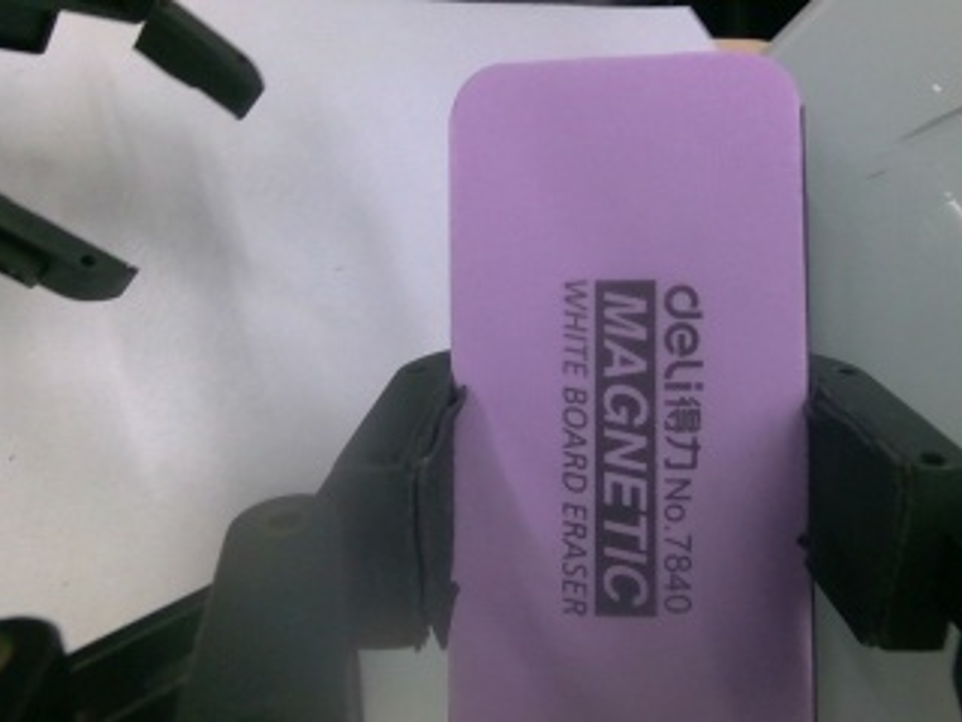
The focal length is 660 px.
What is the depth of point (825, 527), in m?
0.081
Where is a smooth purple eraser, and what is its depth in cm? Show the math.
Location: (632, 618)
Endpoints: (467, 388), (804, 388)
Span in the image = 804 - 467 = 337 px
Physical span ≈ 4.5 cm
Depth = focal length · physical span / span in the image = 660 · 4.5 / 337 = 8.8 cm
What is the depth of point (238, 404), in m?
0.245
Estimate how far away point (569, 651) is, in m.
0.087
